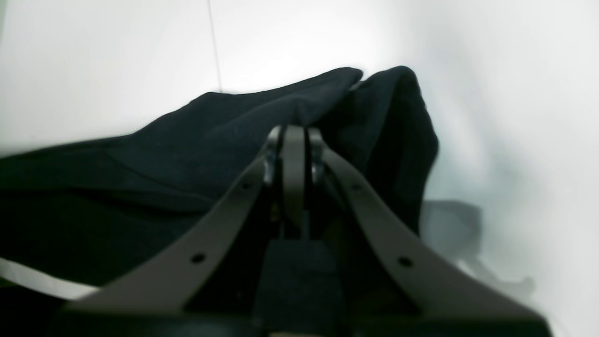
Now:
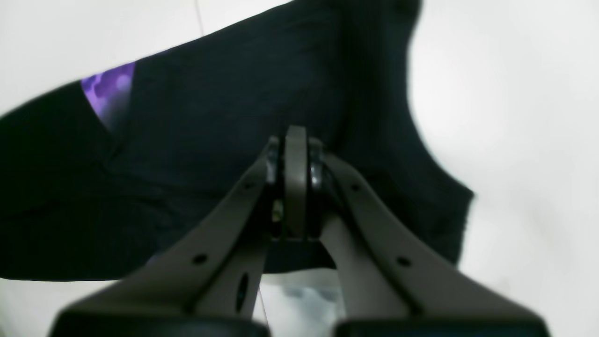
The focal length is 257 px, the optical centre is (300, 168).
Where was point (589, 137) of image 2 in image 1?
[548, 146]
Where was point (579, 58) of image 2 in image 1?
[547, 68]
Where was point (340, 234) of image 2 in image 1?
on the gripper
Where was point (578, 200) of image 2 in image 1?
[529, 203]
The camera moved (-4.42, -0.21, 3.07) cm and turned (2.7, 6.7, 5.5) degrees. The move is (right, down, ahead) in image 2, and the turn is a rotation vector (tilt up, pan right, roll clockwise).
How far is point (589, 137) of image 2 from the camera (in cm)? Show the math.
In image 1: (548, 146)
Lens distortion: too large to triangulate
Depth by eye ≈ 17.2 cm
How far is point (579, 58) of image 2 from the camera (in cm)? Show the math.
In image 1: (547, 68)
Lens distortion: too large to triangulate
Depth by eye ≈ 17.1 cm
